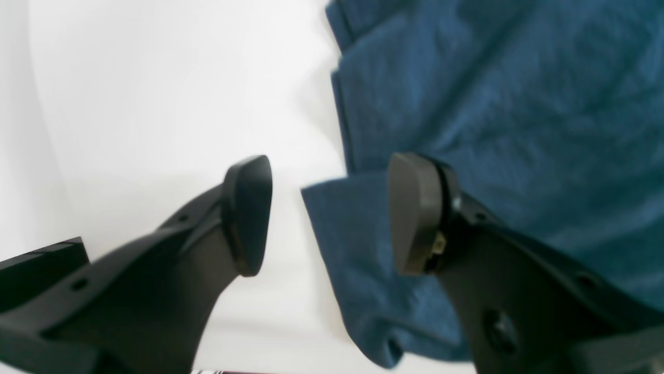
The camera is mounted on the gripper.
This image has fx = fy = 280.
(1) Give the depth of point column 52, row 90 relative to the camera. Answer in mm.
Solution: Approximately 265 mm.
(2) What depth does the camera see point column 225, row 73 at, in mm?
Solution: Approximately 218 mm.
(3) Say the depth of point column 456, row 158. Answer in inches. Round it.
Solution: It's roughly 7 in from the lens.
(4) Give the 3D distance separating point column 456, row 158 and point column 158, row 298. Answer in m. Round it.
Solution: 0.18 m or so.
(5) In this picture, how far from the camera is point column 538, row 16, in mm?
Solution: Somewhere near 155 mm.
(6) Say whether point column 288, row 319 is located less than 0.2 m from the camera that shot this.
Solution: nope
